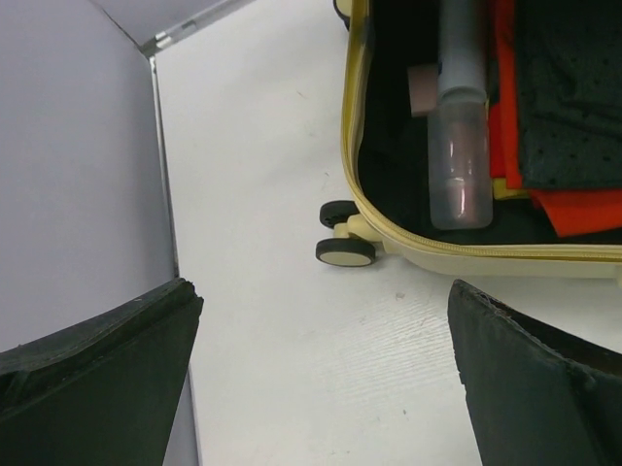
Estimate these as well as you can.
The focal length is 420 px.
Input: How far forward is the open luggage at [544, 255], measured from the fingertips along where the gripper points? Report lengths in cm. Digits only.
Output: 6.8
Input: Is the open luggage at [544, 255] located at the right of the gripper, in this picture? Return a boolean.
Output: True
